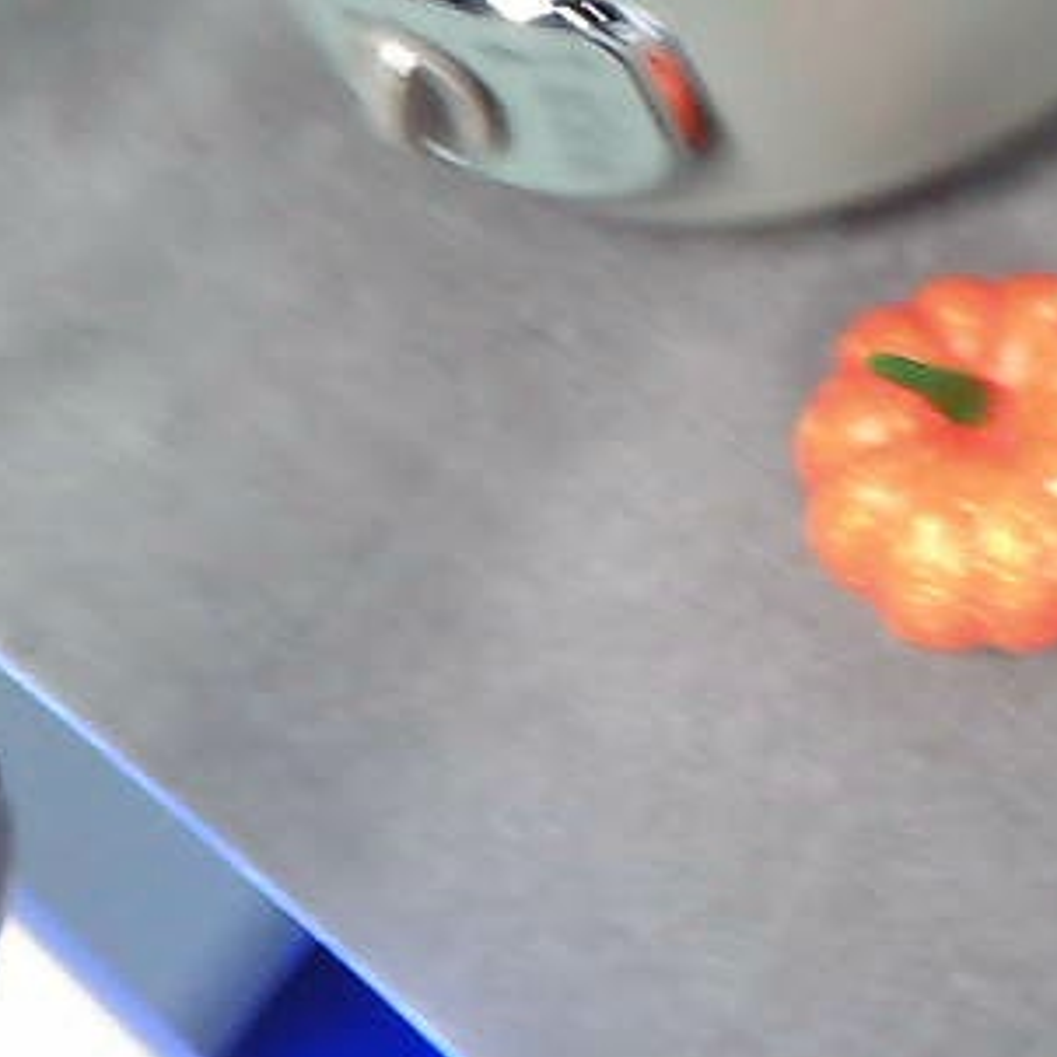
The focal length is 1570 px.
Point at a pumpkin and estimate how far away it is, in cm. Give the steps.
Pixel: (1002, 460)
Edges: (1001, 278), (1001, 649)
Apparent size = 649 - 278 = 371 px
Real size ≈ 7.7 cm
Depth = focal length × real size / apparent size = 1570 × 7.7 / 371 = 32.6 cm
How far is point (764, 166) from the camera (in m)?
0.353
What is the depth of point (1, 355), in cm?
47.2
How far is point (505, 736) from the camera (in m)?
0.381
